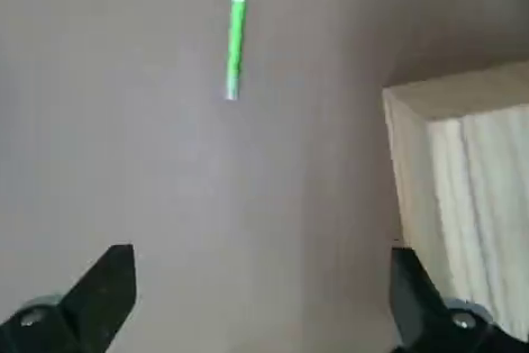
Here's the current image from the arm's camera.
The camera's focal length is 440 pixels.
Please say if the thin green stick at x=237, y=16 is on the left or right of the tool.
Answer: left
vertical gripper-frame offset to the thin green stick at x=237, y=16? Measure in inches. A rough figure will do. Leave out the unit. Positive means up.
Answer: 5
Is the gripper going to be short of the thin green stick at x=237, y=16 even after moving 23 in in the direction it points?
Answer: No
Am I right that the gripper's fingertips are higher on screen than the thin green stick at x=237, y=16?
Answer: No
